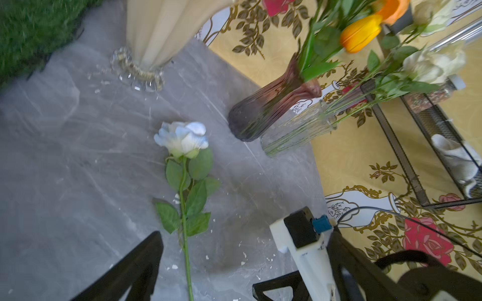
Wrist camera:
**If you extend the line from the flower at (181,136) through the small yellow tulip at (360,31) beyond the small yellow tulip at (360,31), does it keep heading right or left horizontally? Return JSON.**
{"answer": "right"}

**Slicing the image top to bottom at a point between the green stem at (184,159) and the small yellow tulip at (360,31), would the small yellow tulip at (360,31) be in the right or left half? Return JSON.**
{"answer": "right"}

